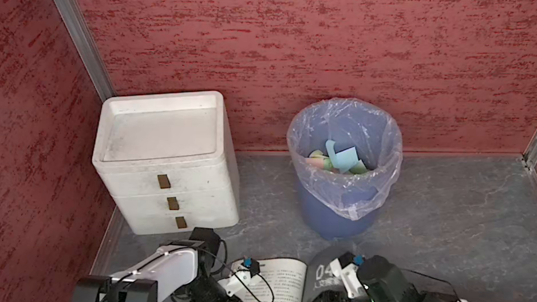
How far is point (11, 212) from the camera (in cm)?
76.2
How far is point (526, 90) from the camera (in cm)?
110.5
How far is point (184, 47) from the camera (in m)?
1.00
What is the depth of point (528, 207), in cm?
112.9
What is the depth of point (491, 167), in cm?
121.0
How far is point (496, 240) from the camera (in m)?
1.05
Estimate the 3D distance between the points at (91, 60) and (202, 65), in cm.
25.9
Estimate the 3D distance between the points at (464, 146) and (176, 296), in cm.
93.1
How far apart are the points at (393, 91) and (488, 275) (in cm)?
51.9
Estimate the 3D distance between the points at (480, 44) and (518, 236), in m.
0.49
